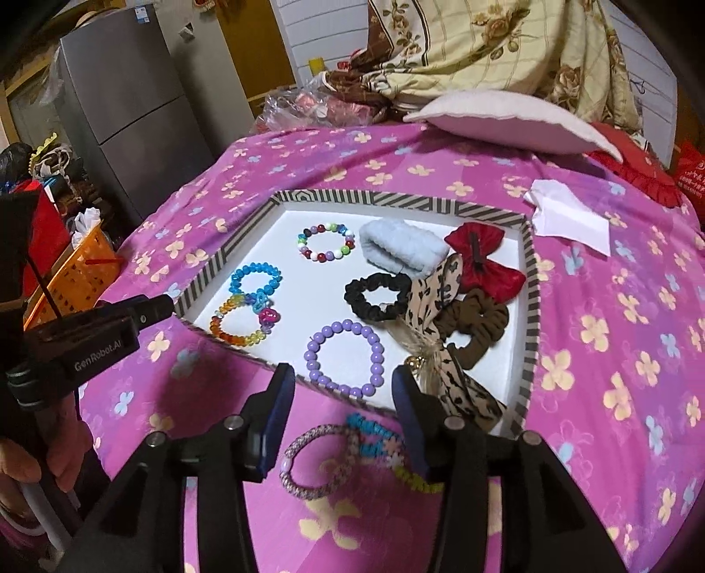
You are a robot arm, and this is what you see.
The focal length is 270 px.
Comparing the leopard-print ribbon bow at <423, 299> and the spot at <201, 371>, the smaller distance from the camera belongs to the leopard-print ribbon bow at <423, 299>.
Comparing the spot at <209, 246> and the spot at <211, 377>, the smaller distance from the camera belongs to the spot at <211, 377>.
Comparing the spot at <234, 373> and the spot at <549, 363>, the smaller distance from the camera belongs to the spot at <549, 363>.
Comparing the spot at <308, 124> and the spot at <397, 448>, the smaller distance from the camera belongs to the spot at <397, 448>.
